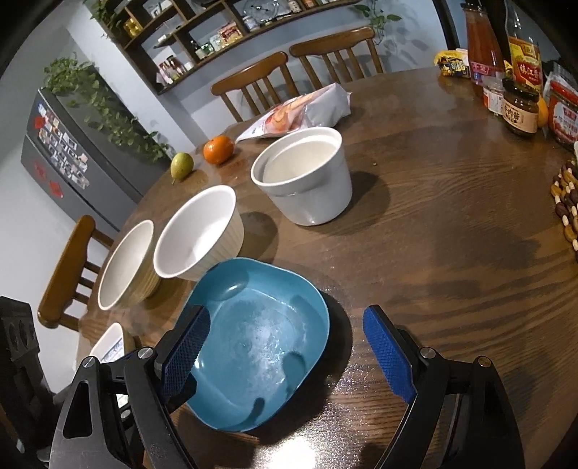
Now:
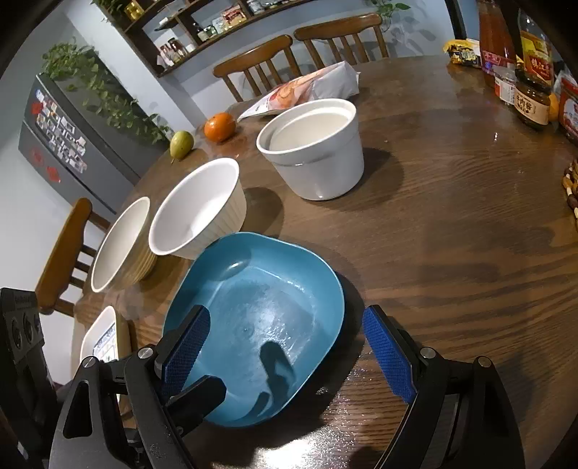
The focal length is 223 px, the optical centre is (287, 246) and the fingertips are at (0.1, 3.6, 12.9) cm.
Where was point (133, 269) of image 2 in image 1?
[138, 289]
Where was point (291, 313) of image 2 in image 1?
[284, 330]
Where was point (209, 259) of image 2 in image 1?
[210, 281]
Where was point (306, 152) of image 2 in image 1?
[297, 183]
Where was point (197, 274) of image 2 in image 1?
[199, 295]
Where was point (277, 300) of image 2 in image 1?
[272, 319]
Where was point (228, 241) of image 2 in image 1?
[227, 266]
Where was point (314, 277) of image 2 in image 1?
[305, 298]
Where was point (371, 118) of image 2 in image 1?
[361, 140]
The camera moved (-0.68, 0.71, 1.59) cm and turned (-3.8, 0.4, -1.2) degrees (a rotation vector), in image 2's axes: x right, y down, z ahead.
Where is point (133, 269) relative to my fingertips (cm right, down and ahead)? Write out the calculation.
In image 1: (138, 289)
Lens distortion: too large to triangulate
Depth by eye ≈ 19.9 cm
Right of the camera ≈ -16.7 cm
Down from the camera ≈ 2.4 cm
Offset = (right, down, depth) - fingertips = (-16.7, 2.4, 19.9) - (0.1, 3.6, 12.9) = (-16.8, -1.2, 7.0) cm
Would closing now pinch that exact spot? no
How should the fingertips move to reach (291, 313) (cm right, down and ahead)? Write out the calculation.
In image 1: (284, 330)
Lens distortion: small
Corrected for the turn = (284, 330) rotated by (3.8, -0.4, 1.2) degrees = (281, 313)
Parallax in x = 281 - 291 = -10 px
Pixels from centre = 281 - 287 = -6 px
Depth = (focal length · move right - pixels from centre · move ahead) / parallax = (223 · (-0.68) - (-6) · 1.59) / (-10) = (-151.64 - (-9.54)) / (-10) = -142.1 / (-10) = 14.2 cm
Right of the camera = (x - centre x) · depth / focal length = (291 - 287) · 14.2 / 223 = 0.3 cm
Down from the camera = (y - centre y) · depth / focal length = (313 - 246) · 14.2 / 223 = 4.3 cm
Offset = (right, down, depth) - fingertips = (0.3, 4.3, 14.2) - (0.1, 3.6, 12.9) = (0.2, 0.7, 1.3) cm
Would closing now pinch that exact spot? maybe
